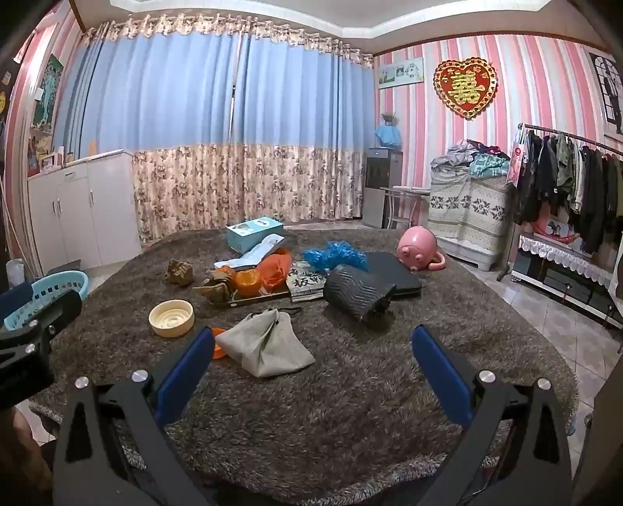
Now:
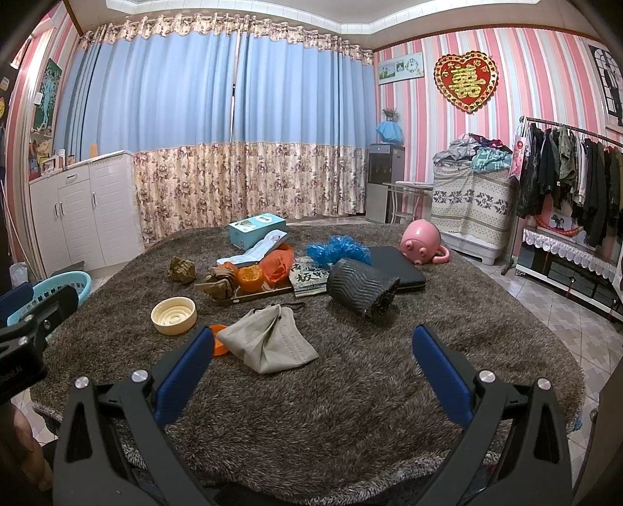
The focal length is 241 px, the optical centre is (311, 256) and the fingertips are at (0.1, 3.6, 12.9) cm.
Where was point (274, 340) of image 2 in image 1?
[272, 344]
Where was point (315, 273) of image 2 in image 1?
[312, 278]
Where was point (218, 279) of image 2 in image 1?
[216, 283]
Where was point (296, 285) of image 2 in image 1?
[293, 290]
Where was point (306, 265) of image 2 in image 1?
[303, 270]
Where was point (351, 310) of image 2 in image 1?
[348, 316]
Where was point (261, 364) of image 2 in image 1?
[259, 368]
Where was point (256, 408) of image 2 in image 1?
[254, 411]
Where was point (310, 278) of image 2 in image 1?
[307, 284]
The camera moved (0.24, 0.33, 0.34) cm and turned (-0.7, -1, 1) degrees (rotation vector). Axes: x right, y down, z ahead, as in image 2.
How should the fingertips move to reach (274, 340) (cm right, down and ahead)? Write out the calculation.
Match in image 1: (272, 344)
Lens distortion: small
Without the rotation = (272, 344) rotated by (0.7, 1, -1) degrees = (278, 341)
Parallax in x = 278 - 274 = 4 px, too small to triangulate
Depth by eye ≈ 21.9 cm
Right of the camera ≈ -3.5 cm
Down from the camera ≈ 8.1 cm
Offset = (right, down, depth) - fingertips = (-3.5, 8.1, 21.9) - (0.1, 3.6, 12.9) = (-3.6, 4.5, 9.0) cm
Is that point where the fingertips would close? no
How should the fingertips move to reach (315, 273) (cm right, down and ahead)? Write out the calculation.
Match in image 1: (312, 278)
Lens distortion: small
Without the rotation = (312, 278) rotated by (0.7, 1, -1) degrees = (317, 275)
Parallax in x = 317 - 315 = 2 px, too small to triangulate
Depth by eye ≈ 35.9 cm
Right of the camera = (x - centre x) · depth / focal length = (315 - 311) · 35.9 / 241 = 0.6 cm
Down from the camera = (y - centre y) · depth / focal length = (273 - 256) · 35.9 / 241 = 2.5 cm
Offset = (right, down, depth) - fingertips = (0.6, 2.5, 35.9) - (0.1, 3.6, 12.9) = (0.5, -1.1, 23.0) cm
Is that point where the fingertips would close? no
